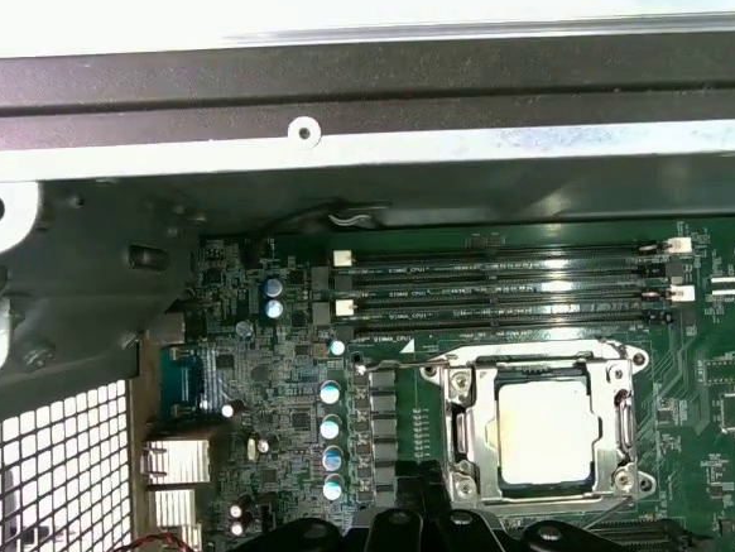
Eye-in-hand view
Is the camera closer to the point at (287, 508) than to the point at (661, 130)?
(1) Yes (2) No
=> (2) No
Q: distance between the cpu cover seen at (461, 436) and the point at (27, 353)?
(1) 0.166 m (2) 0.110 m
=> (1) 0.166 m
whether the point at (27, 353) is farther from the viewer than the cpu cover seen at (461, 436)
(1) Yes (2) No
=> (2) No
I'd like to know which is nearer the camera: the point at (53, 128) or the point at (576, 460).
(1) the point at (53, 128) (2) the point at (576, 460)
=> (1) the point at (53, 128)
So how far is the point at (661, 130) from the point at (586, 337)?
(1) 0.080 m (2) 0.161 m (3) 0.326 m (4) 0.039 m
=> (2) 0.161 m
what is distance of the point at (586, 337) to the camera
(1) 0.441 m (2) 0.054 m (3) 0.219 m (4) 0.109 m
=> (3) 0.219 m
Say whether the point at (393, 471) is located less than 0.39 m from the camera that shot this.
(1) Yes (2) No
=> (1) Yes
